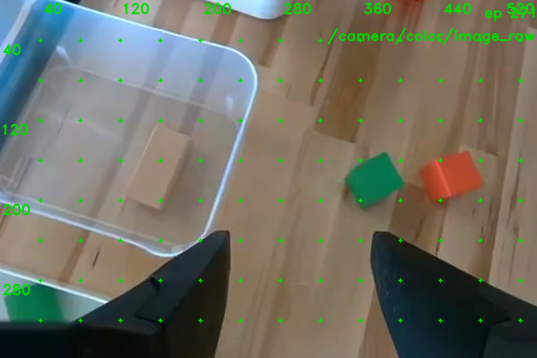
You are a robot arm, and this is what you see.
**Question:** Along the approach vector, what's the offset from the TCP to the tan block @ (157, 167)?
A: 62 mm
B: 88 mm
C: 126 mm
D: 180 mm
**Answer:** D

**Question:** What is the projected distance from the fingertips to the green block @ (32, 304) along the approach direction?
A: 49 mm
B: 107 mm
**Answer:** B

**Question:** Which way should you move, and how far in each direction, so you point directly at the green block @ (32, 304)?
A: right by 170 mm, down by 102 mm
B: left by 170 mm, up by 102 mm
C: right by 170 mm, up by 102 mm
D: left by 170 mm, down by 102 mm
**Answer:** D

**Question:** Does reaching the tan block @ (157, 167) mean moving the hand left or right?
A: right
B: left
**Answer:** B

